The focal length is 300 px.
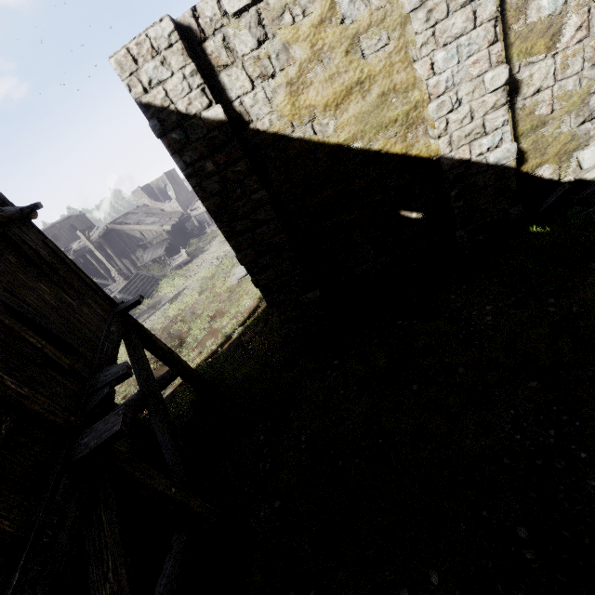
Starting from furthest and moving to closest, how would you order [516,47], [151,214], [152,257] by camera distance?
[151,214] > [152,257] > [516,47]

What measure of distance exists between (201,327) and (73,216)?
116ft

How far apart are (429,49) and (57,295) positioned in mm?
7728

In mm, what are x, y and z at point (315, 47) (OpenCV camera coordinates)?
(314, -4320, 5148)

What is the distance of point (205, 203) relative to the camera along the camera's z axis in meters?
6.29

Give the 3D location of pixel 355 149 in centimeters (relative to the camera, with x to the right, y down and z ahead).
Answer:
(117, -300, 601)

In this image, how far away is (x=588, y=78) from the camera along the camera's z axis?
18.0ft

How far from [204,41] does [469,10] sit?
14.2ft

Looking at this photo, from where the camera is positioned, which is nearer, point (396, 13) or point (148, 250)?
point (396, 13)

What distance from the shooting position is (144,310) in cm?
2083

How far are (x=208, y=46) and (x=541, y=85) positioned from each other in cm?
608

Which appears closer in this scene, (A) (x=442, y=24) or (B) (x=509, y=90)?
(A) (x=442, y=24)

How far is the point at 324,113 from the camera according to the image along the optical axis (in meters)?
5.66

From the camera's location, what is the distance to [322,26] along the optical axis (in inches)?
197

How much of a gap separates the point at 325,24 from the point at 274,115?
159 cm

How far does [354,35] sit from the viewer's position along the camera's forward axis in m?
5.06

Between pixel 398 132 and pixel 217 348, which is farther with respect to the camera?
pixel 217 348

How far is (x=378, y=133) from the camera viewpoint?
5828 millimetres

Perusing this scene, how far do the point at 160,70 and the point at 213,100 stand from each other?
0.95 meters

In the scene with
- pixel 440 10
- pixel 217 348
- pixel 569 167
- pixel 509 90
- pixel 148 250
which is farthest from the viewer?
pixel 148 250

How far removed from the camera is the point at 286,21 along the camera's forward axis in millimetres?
4977

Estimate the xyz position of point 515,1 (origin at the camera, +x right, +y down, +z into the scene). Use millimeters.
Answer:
(3595, -4883, 4906)

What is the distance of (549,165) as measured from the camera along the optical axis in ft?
20.5
